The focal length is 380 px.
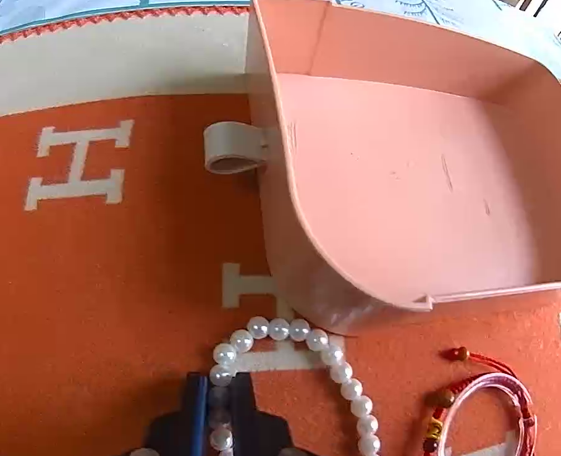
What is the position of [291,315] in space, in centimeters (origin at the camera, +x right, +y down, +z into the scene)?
(0.4, 3.1, 13.5)

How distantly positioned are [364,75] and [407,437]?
169 mm

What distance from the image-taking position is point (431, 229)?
0.16 meters

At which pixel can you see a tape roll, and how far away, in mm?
[230,149], 124 mm

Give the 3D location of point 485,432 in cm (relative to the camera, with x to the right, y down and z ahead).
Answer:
(9.2, 8.1, 12.7)

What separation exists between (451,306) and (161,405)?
0.331 ft

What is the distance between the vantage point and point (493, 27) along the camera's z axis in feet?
0.87

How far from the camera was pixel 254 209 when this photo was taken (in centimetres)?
14.9

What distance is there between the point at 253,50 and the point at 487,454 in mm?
196

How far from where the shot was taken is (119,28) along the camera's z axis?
18.7 cm

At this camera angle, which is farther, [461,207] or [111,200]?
[461,207]

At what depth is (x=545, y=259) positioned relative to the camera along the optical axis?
164 mm

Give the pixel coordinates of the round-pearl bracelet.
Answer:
(345,380)

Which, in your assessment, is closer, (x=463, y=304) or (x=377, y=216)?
(x=463, y=304)

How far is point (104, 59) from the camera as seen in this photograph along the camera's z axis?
175 mm

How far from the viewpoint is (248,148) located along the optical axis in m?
0.13

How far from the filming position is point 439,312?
0.12 m

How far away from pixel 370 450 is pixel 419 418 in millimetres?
25

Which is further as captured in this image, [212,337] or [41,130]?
[41,130]

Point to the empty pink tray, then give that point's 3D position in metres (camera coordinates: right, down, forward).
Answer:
(447, 189), at (0.079, -0.020, 0.168)
